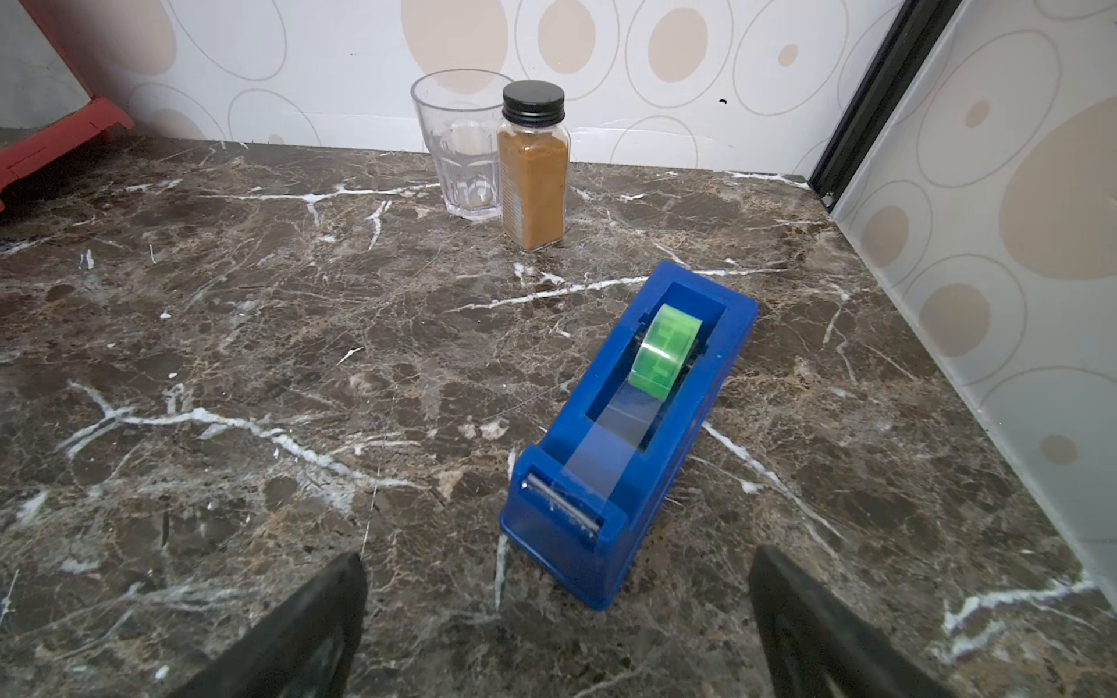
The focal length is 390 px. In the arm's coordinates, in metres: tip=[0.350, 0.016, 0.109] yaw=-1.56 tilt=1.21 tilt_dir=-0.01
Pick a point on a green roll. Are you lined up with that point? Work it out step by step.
Green roll: pixel (666, 352)
Where the gripper would land if it went straight down: (548, 640)
Gap right in the image ≈ 0.048 m
Gap up in the image ≈ 0.088 m
Image right, in the arm's axes = (cos(yaw), sin(yaw)) = (cos(-1.56), sin(-1.56)) = (0.011, -1.000)
Image up, in the arm's axes = (-sin(yaw), cos(yaw)) = (1.000, 0.011)
Move = gap right × image right + gap up × image up = 0.048 × (0.011, -1.000) + 0.088 × (1.000, 0.011) = (0.089, -0.047) m
New position = tip + move = (0.350, 0.016) + (0.089, -0.047) = (0.439, -0.031) m
Length of the move = √(0.089² + (-0.047)²) = 0.101 m
Lined up (within 0.02 m)? 0.101 ≥ 0.02, so no
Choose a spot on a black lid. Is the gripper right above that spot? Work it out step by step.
Black lid: pixel (534, 104)
Where the gripper would land if it went straight down: (548, 640)
Gap right in the image ≈ -0.017 m
Gap up in the image ≈ 0.250 m
Image right, in the arm's axes = (cos(yaw), sin(yaw)) = (cos(-1.56), sin(-1.56)) = (0.011, -1.000)
Image up, in the arm's axes = (-sin(yaw), cos(yaw)) = (1.000, 0.011)
Move = gap right × image right + gap up × image up = -0.017 × (0.011, -1.000) + 0.250 × (1.000, 0.011) = (0.250, 0.020) m
New position = tip + move = (0.350, 0.016) + (0.250, 0.020) = (0.600, 0.036) m
Length of the move = √(0.250² + 0.020²) = 0.251 m
Lined up (within 0.02 m)? 0.251 ≥ 0.02, so no
